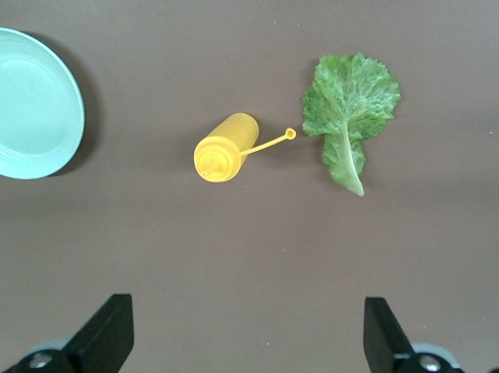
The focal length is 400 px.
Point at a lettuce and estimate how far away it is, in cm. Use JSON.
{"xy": [351, 99], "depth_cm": 47.7}
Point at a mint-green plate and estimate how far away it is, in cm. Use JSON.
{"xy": [15, 100], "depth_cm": 52.8}
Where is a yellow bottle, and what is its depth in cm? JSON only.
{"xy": [219, 155], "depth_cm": 37.2}
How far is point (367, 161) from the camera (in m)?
0.518
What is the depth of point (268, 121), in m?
0.513
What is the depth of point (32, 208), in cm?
58.1
